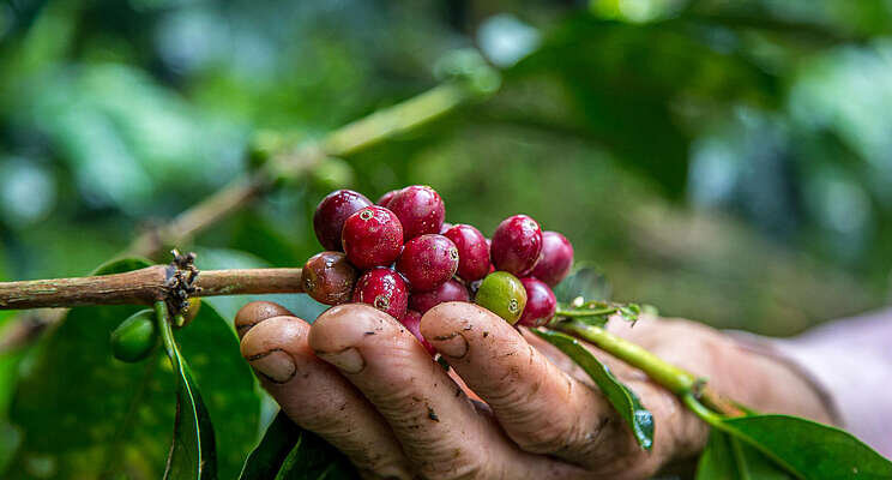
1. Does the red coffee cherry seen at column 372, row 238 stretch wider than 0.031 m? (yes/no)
no
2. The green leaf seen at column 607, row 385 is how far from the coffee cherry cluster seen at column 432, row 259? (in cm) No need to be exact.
Straight-line distance, the coffee cherry cluster seen at column 432, row 259 to the green leaf seen at column 607, row 385: 6 cm.
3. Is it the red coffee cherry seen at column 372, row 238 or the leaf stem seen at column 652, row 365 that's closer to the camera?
Of the red coffee cherry seen at column 372, row 238 and the leaf stem seen at column 652, row 365, the shallower in depth is the red coffee cherry.
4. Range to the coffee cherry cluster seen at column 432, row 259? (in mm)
The coffee cherry cluster seen at column 432, row 259 has a depth from the camera of 199 mm.
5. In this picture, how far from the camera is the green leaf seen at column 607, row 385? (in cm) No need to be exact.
Measured from the camera, the green leaf seen at column 607, row 385 is 22 cm away.
